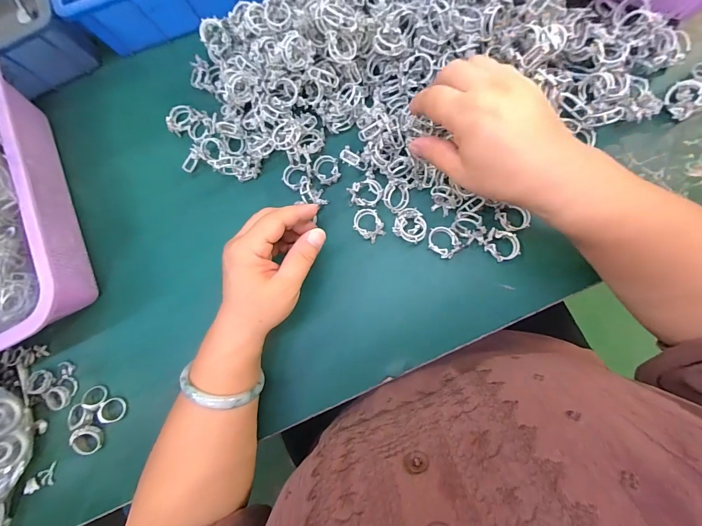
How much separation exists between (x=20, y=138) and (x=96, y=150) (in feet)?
0.22

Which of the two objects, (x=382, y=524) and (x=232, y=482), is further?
(x=232, y=482)

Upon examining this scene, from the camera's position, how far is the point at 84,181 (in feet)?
1.22

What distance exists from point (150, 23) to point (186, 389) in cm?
38.4

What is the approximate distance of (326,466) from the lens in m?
0.22

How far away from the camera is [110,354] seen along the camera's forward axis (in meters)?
0.35

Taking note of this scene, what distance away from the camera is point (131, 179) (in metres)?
0.36

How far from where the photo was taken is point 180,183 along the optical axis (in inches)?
14.26

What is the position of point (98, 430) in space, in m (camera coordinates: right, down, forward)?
(-0.258, 0.171, 0.337)

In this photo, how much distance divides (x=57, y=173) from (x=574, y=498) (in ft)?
1.73

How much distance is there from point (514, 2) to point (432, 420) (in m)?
0.33

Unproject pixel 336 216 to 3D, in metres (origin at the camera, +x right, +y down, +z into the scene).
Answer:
(-0.015, -0.047, 0.332)

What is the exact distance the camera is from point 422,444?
205 millimetres

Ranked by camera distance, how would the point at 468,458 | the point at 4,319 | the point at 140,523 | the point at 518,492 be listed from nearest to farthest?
the point at 518,492 → the point at 468,458 → the point at 140,523 → the point at 4,319

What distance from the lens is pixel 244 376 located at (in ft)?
0.90

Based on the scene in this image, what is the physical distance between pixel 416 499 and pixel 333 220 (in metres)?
0.23

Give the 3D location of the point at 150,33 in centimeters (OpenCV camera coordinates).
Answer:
(-22.5, -25.7, 36.9)

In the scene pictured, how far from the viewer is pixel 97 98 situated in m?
0.40

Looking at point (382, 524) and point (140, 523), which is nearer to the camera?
point (382, 524)

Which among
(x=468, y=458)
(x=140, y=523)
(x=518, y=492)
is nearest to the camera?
(x=518, y=492)

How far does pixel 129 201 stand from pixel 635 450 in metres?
0.45

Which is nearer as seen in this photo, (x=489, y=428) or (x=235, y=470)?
(x=489, y=428)

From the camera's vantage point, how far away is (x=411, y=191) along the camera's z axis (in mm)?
320
